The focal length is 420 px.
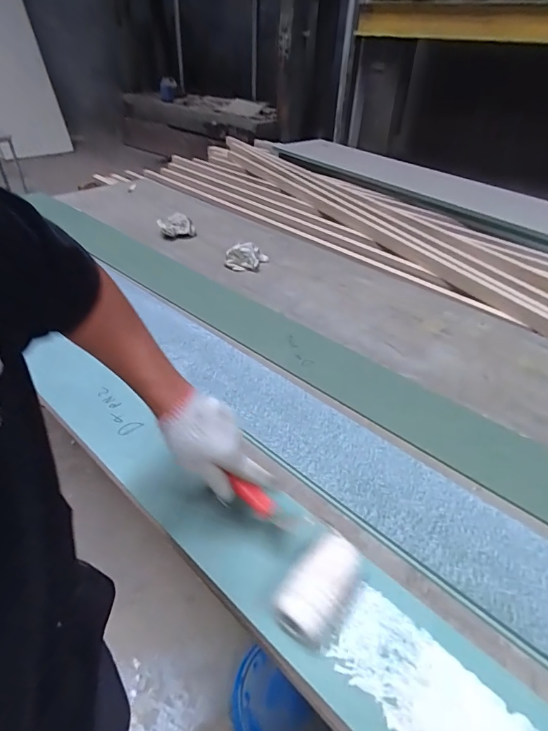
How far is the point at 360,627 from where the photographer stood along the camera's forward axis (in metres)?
0.48

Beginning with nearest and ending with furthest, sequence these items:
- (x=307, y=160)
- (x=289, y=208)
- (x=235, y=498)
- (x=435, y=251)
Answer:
(x=235, y=498)
(x=435, y=251)
(x=289, y=208)
(x=307, y=160)

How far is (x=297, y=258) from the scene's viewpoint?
4.366ft

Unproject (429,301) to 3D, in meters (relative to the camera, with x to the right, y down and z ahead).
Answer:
(0.439, -0.182, 1.182)

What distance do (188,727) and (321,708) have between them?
80.9 centimetres

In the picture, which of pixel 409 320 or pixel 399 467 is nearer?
pixel 399 467

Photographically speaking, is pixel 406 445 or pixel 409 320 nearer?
pixel 406 445

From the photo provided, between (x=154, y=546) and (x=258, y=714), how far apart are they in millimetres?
488

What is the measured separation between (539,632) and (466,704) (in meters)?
0.14

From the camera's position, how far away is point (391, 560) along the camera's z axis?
0.57m

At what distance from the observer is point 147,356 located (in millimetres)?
470

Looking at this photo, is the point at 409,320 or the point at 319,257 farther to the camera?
the point at 319,257

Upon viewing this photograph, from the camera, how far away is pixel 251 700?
101.1 centimetres

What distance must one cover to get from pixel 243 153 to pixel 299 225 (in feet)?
3.35

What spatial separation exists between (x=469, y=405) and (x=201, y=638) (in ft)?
3.04

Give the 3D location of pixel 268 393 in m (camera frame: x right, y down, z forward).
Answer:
(-0.012, 0.054, 0.810)

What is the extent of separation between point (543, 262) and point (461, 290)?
1.893ft

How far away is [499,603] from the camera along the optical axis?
0.52 m

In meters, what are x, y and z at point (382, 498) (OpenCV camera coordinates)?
(0.164, 0.201, 0.633)

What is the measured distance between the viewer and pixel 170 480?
2.061 feet

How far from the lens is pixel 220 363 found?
0.87 meters

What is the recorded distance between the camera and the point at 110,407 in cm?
73.1

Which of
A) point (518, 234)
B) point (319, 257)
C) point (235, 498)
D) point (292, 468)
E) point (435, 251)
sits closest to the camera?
point (235, 498)
